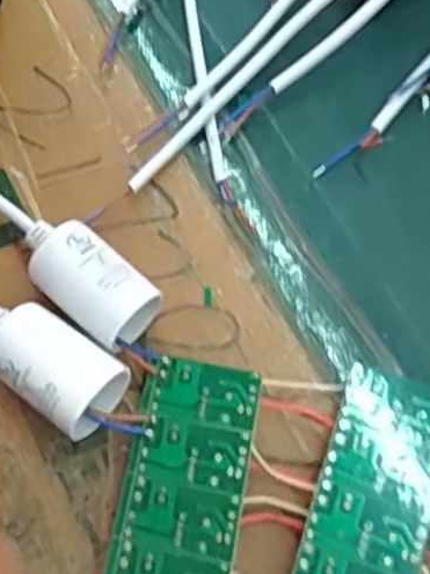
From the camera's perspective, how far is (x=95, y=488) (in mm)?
280

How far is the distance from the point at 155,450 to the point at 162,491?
1.3cm

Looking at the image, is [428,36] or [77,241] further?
[428,36]

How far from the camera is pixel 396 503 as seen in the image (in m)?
0.271

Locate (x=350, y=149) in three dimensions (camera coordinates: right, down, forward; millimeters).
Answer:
(53, -55, 331)

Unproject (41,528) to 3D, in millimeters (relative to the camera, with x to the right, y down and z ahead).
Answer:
(-59, 81, 273)

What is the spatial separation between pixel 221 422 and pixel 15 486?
74mm

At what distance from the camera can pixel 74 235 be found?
0.923ft

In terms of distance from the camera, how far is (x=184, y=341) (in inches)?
11.76

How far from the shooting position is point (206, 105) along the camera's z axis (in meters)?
0.327

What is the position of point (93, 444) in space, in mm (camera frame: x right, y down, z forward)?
(-43, 55, 284)

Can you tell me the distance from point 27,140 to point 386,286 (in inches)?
5.99

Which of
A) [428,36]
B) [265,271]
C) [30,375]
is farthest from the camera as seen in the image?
[428,36]

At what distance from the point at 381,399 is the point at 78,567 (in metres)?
0.115

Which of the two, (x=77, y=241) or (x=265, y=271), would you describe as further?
(x=265, y=271)

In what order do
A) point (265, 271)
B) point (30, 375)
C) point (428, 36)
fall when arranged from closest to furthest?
1. point (30, 375)
2. point (265, 271)
3. point (428, 36)

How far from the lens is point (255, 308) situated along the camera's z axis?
304mm

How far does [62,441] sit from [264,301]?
8.9cm

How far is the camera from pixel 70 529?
0.898ft

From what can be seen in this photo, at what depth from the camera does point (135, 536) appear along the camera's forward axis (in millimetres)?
263

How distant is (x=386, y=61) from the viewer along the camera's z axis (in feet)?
1.134

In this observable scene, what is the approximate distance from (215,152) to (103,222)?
0.054m
